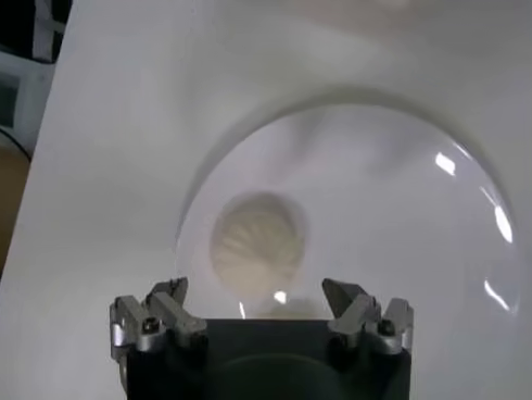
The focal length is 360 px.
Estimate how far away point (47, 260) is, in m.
0.344
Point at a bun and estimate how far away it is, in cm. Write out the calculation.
Location: (257, 241)
Opposite edges: (230, 207), (283, 290)
Size in pixels = √((283 − 230)² + (290 − 207)²) = 98 px
Actual size ≈ 9.4 cm
Depth = focal length × actual size ÷ size in pixels = 360 × 9.4 ÷ 98 = 34.5 cm
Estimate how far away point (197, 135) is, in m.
0.343
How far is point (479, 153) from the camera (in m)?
0.344
